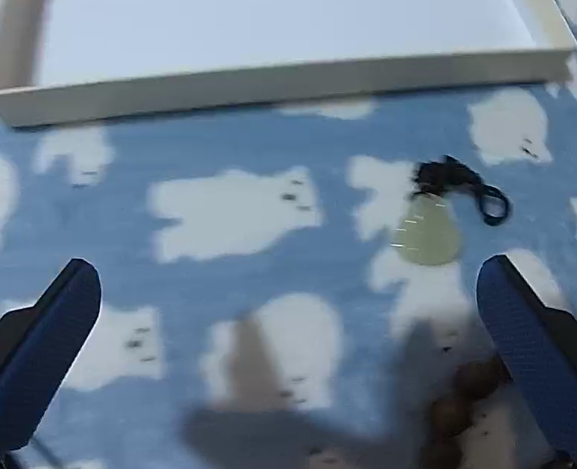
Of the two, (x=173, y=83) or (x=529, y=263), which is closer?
(x=173, y=83)

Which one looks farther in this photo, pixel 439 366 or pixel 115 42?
pixel 115 42

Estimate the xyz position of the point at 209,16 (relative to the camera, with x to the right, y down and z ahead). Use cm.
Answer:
(-4.6, -12.3, 23.8)

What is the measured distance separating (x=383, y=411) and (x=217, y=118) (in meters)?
0.160

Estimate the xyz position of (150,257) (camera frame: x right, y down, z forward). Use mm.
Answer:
(-62, 12, 201)

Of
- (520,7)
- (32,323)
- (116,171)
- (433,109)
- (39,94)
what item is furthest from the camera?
(520,7)

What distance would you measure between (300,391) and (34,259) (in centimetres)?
13.4

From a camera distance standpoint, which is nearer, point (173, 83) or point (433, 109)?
point (173, 83)

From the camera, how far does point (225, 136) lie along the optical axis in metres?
0.220

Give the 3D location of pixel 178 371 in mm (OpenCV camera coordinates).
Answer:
(-46, 60, 189)

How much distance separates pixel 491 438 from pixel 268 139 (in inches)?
7.26

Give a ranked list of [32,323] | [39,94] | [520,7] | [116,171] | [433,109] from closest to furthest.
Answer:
[32,323], [39,94], [116,171], [433,109], [520,7]

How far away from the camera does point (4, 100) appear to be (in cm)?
18.1

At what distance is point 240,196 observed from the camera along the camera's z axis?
213 mm

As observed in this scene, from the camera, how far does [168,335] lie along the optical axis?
0.632 feet

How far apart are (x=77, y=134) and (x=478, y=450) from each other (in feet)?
0.821

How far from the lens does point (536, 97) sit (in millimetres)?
245

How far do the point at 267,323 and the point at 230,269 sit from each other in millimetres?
29

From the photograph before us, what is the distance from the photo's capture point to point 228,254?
0.673 feet

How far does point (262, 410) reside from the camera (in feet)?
0.615

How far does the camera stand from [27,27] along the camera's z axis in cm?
21.9

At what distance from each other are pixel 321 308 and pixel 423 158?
0.304 feet

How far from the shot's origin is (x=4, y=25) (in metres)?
0.194
